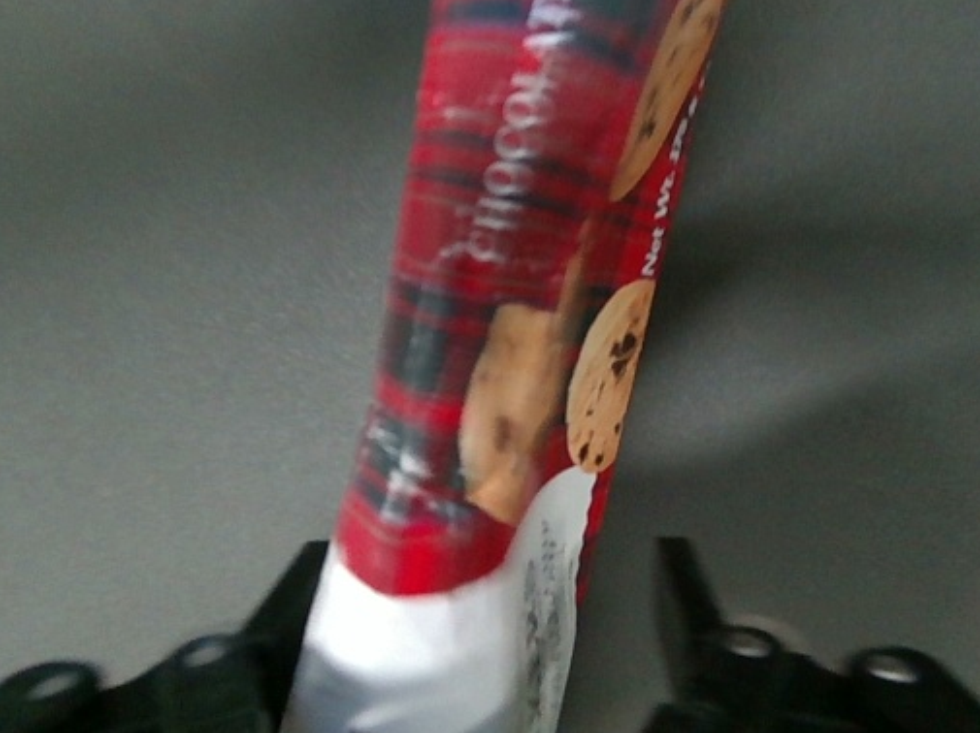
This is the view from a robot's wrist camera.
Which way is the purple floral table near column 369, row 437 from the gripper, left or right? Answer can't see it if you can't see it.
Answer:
can't see it
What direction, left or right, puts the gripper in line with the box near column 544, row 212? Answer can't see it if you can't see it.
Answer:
right
